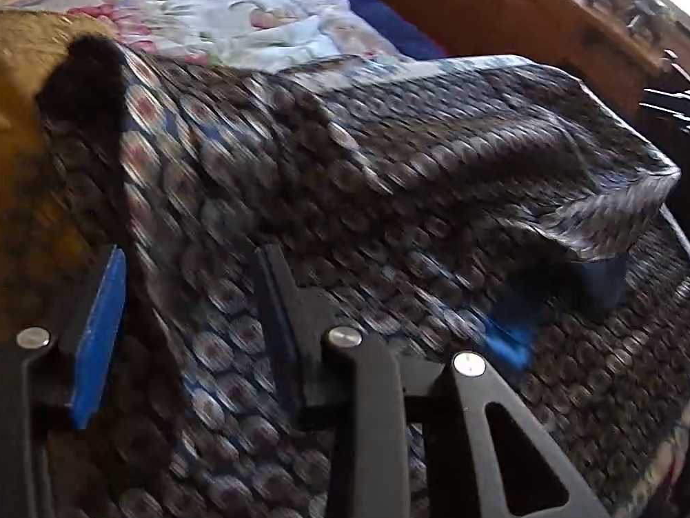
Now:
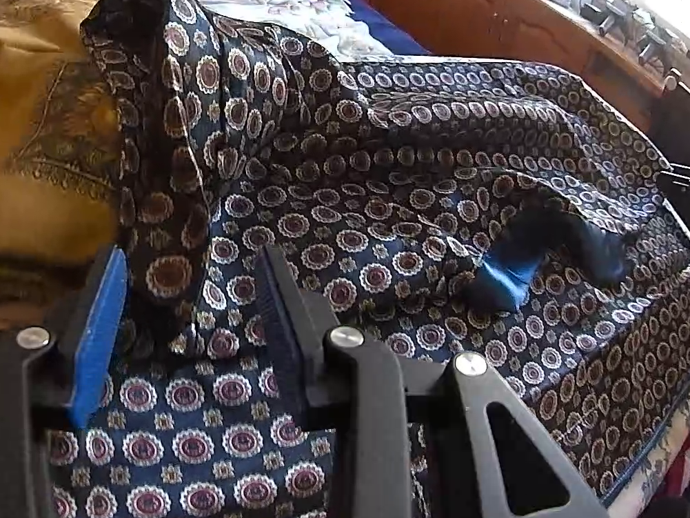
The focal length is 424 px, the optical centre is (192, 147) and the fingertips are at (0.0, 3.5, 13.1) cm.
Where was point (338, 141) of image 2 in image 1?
[334, 207]
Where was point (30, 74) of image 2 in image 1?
out of view
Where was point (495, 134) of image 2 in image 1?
[498, 169]
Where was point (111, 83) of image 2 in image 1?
[73, 198]
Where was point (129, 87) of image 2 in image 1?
[95, 201]
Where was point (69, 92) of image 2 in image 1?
[28, 209]
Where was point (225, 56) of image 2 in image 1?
[203, 160]
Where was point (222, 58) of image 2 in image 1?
[199, 165]
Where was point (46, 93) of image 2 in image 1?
[5, 203]
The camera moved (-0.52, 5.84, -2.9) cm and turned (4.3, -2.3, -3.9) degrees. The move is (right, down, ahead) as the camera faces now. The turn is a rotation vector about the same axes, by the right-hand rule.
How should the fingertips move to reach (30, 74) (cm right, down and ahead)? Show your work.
In image 1: out of view, so can't triangulate
Depth by eye ≈ 21.4 cm
Right of the camera ≈ -8.7 cm
Down from the camera ≈ -3.9 cm
From the fingertips = (right, down, depth) − fingertips = (-8.7, -3.9, 21.4) − (0.0, 3.5, 13.1) = (-8.7, -7.4, 8.3) cm
Between the fingers? no
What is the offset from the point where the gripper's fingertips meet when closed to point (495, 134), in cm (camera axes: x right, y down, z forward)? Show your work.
In image 1: (498, 169)
Lens distortion: too large to triangulate
Depth by eye ≈ 25.9 cm
Right of the camera ≈ 22.8 cm
Down from the camera ≈ -1.0 cm
From the fingertips = (right, down, depth) − fingertips = (22.8, -1.0, 25.9) − (0.0, 3.5, 13.1) = (22.8, -4.5, 12.8) cm
Between the fingers? no
